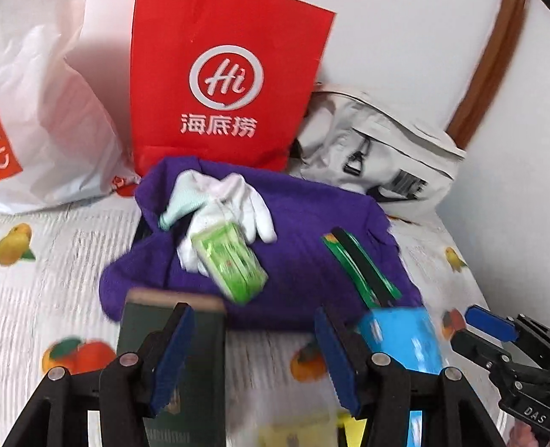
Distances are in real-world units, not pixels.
As the crow flies, the spot at column 172, row 196 to the spot at column 363, row 161 is 276mm.
Going straight from the spot at column 171, row 126 to the spot at column 130, row 93 covers 71mm.
Along the viewing axis, the spot at column 354, row 108 lies beyond the spot at column 162, row 57 by 111mm.
Seen from the camera, the spot at column 312, row 256 lies at a depth of 327mm.
The spot at column 171, row 126 sits 298mm from the camera.
Between the spot at column 363, row 161 and the spot at column 130, row 93, the one lying at greater depth is the spot at column 363, row 161.
The spot at column 172, row 196 lies at roughly 271mm from the camera.
